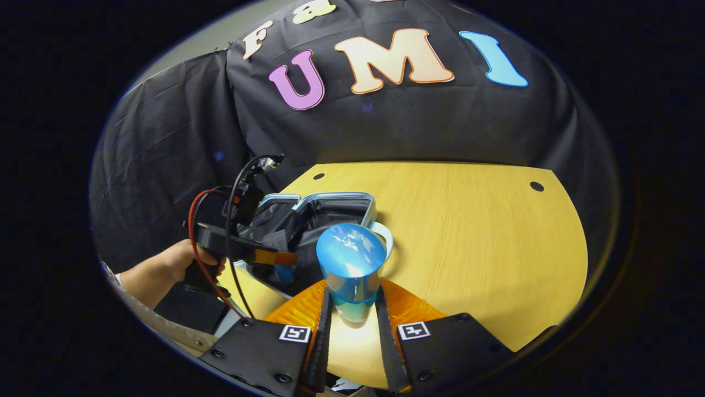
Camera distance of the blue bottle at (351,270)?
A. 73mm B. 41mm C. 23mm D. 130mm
A. 73mm
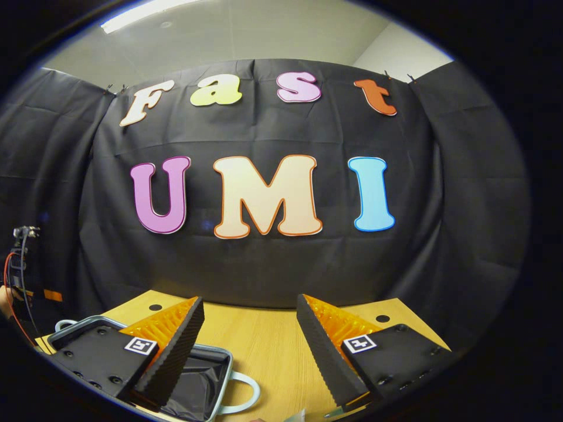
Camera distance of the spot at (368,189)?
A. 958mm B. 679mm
B. 679mm
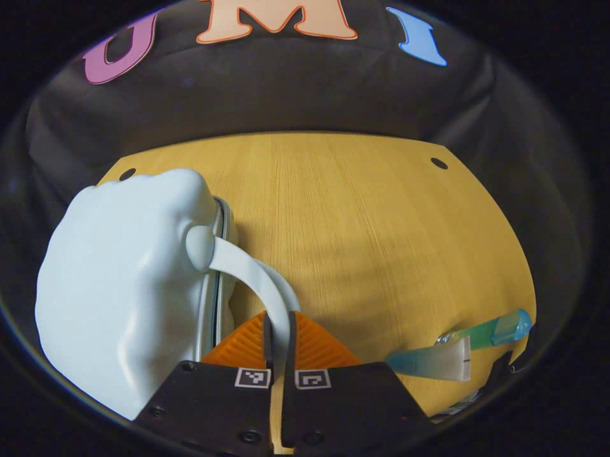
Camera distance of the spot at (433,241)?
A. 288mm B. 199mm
A. 288mm
